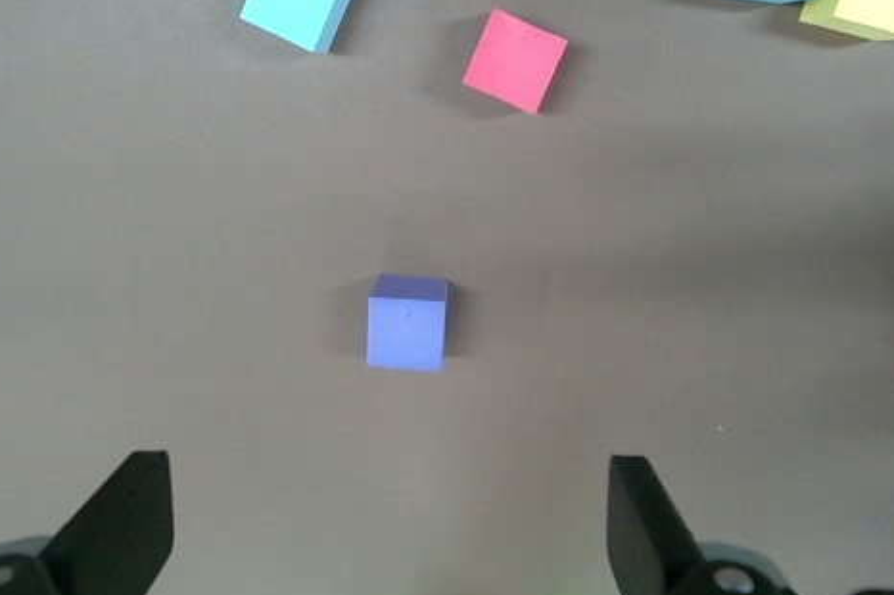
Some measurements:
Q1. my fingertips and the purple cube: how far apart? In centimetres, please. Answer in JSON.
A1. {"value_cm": 42.6}

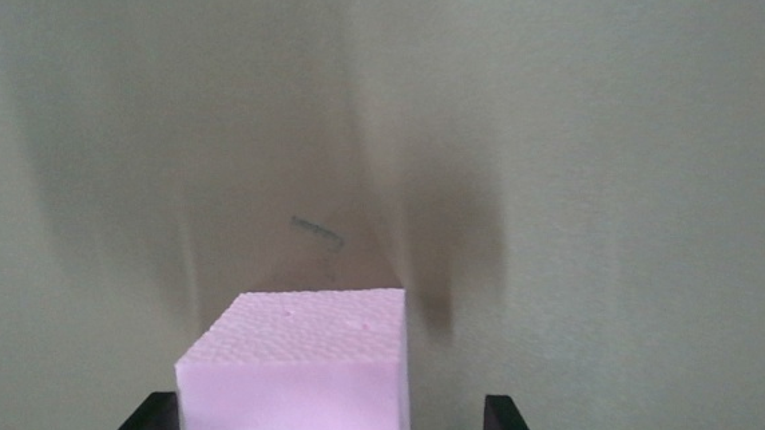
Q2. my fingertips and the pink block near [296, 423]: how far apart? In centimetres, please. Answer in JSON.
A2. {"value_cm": 4.2}

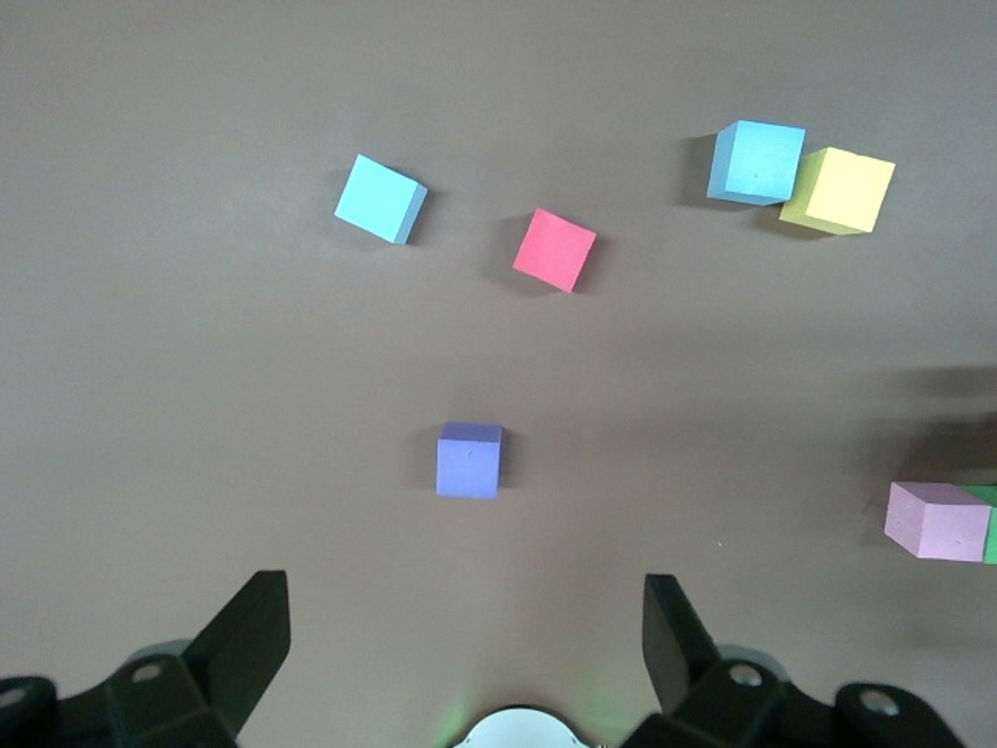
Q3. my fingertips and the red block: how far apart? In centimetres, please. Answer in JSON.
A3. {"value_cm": 43.1}

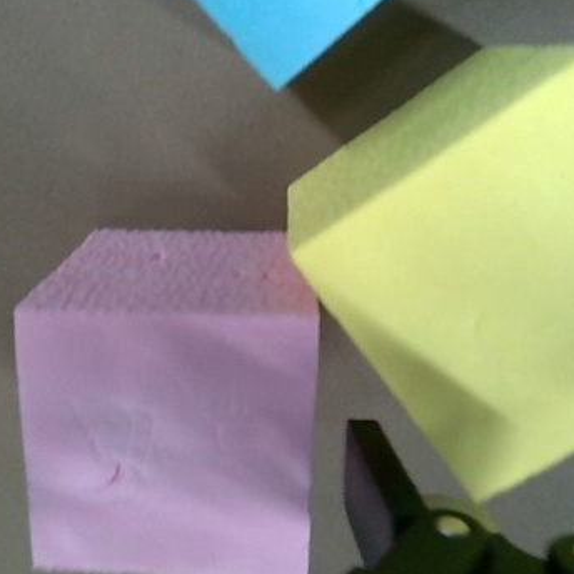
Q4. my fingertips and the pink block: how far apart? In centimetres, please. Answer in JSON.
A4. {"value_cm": 4.3}

